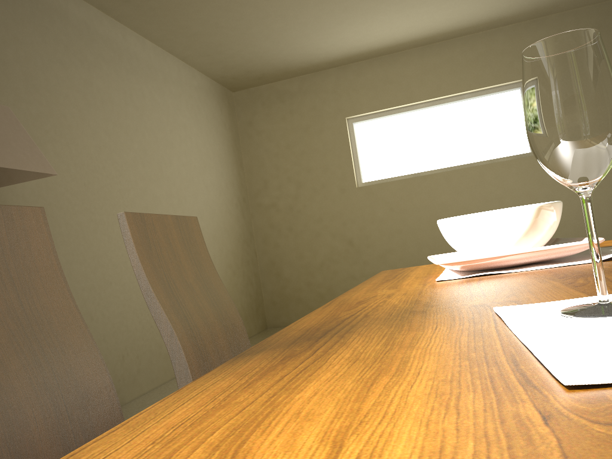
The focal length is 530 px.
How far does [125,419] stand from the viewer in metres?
3.35

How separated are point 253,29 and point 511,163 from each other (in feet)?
10.1

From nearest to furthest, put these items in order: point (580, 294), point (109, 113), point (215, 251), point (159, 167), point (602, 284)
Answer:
point (602, 284) < point (580, 294) < point (109, 113) < point (159, 167) < point (215, 251)

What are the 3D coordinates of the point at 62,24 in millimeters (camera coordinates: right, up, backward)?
(-1708, 1436, -3718)

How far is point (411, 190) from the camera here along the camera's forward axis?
6092mm

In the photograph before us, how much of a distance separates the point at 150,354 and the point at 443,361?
4062 mm

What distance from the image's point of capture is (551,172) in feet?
1.49

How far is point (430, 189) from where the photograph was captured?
6.03 m

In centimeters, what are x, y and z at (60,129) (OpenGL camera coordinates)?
(-164, 67, -353)

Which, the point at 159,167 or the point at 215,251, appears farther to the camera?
the point at 215,251

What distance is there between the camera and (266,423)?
29cm

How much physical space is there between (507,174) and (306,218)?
2.33 metres

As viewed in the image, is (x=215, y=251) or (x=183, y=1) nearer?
(x=183, y=1)

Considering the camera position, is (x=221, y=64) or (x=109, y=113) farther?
(x=221, y=64)

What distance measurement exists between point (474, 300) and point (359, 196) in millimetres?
5643

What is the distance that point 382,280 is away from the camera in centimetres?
120

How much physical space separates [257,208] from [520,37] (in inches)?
140

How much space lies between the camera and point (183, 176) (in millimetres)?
5075

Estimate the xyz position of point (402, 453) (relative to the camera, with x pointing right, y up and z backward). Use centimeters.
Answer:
(4, -9, -22)

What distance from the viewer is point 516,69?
5785 millimetres

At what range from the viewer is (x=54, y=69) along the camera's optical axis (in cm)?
356

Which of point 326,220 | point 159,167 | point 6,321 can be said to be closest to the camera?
point 6,321

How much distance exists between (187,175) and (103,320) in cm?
193
